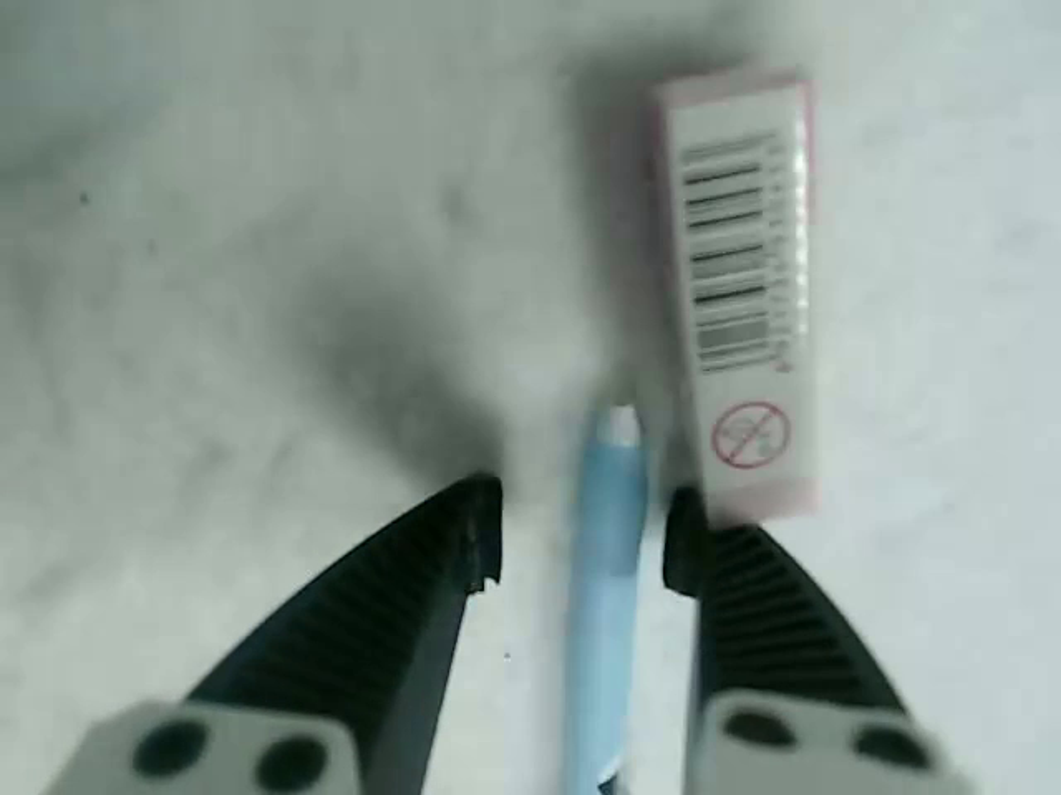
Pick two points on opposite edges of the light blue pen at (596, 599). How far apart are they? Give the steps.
True size ~ 1.4 cm
Edge pixels: (569, 597), (635, 603)
Apparent size = sqrt((635 - 569)**2 + (603 - 597)**2) = 66 px
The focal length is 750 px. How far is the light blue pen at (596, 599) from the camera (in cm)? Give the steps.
Distance from the camera = focal length * true size / apparent size = 750 * 1.4 / 66 = 15.9 cm
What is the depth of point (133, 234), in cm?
12.5
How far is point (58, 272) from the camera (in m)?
0.128
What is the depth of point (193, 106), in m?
0.116
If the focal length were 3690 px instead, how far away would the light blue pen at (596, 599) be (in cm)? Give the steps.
Distance from the camera = focal length * true size / apparent size = 3690 * 1.4 / 66 = 78.3 cm
